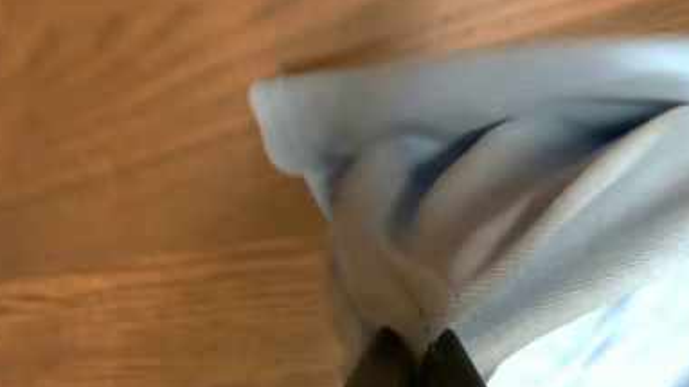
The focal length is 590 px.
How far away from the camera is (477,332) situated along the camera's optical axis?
0.978 feet

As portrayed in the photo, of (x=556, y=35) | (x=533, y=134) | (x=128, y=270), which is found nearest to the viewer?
(x=556, y=35)

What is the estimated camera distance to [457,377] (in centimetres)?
7.4

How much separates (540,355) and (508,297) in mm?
35

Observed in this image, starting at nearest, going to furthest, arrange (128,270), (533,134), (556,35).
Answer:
(556,35), (533,134), (128,270)

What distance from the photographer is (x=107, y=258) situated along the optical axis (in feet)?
1.027

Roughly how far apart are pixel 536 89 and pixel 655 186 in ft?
0.258

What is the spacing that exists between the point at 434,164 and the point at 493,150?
0.102 feet

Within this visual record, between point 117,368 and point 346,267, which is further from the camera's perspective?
point 117,368

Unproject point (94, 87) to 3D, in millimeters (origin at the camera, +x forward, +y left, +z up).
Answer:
(295, 119, 52)

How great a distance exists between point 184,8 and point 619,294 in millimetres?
256

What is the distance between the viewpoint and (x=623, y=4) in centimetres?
25.9

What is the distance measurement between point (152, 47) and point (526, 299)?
8.73 inches

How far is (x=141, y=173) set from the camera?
302mm

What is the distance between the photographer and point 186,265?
0.310 meters

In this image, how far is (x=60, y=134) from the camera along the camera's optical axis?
302 millimetres

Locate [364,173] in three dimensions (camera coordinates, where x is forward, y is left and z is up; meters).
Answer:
(0.297, -0.011, 0.010)

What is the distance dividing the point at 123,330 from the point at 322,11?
19.1 cm

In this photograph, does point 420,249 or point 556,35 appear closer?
point 556,35

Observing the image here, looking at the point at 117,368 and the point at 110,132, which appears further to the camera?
the point at 117,368

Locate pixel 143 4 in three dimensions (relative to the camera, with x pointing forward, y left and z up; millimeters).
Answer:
(284, 95, 90)

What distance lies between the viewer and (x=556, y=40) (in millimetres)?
266

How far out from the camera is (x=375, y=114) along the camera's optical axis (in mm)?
287
